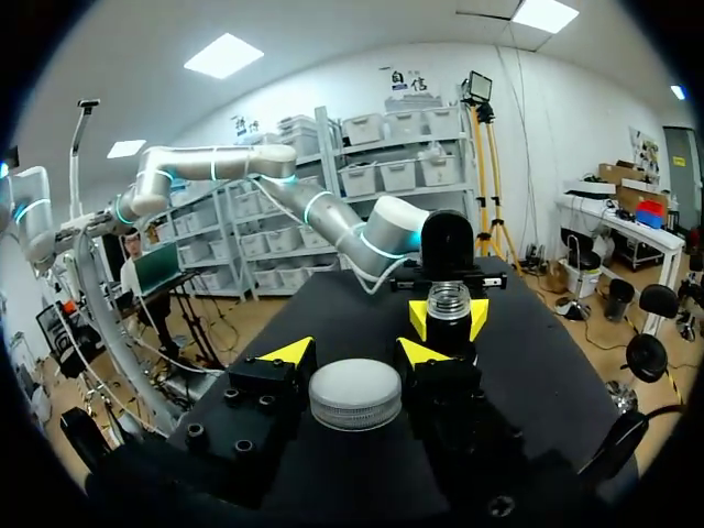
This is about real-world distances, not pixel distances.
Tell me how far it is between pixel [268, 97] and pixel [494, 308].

about 9.6 feet

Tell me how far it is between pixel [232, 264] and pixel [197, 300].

about 3.4 feet

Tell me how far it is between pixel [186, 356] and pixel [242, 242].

about 4.0 feet

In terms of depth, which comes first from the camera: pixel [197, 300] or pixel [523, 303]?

pixel [523, 303]

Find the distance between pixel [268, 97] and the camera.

about 6.8 feet

